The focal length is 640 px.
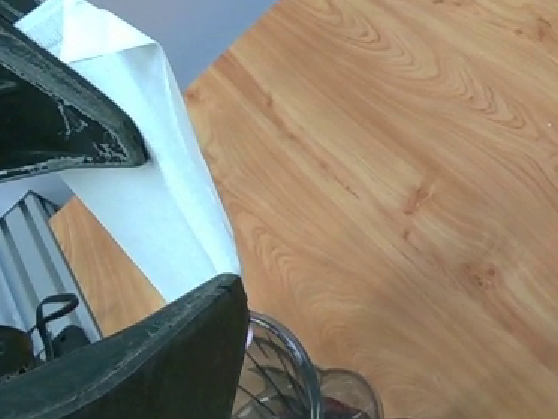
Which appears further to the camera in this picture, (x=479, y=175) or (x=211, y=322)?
(x=479, y=175)

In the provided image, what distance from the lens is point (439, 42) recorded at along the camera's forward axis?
0.566m

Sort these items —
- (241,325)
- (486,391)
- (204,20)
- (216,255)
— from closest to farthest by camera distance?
1. (241,325)
2. (216,255)
3. (486,391)
4. (204,20)

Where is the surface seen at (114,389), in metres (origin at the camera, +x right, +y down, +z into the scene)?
(-0.021, 0.024, 0.090)

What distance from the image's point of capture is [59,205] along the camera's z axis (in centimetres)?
78.1

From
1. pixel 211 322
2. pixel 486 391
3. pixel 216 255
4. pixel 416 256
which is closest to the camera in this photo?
pixel 211 322

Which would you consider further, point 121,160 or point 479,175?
point 479,175

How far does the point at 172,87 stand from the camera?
166 mm

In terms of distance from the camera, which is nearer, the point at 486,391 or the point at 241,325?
the point at 241,325

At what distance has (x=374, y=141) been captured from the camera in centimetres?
55.5

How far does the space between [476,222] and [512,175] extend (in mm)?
46

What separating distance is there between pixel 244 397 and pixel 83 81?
0.623 feet

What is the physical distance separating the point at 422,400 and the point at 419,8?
367mm

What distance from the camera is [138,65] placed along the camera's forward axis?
0.531 ft

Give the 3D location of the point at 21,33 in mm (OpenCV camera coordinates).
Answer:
(-60, -42, 169)

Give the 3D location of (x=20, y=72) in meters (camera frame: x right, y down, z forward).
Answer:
(-0.060, -0.033, 0.167)

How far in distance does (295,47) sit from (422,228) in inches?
10.59

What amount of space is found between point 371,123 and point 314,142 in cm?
5.7

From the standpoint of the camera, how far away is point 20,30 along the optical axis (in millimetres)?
170

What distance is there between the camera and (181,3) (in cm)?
72.6

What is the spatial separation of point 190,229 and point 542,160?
1.192ft

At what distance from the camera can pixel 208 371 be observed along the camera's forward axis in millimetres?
126

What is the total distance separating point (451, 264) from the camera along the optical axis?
463 millimetres
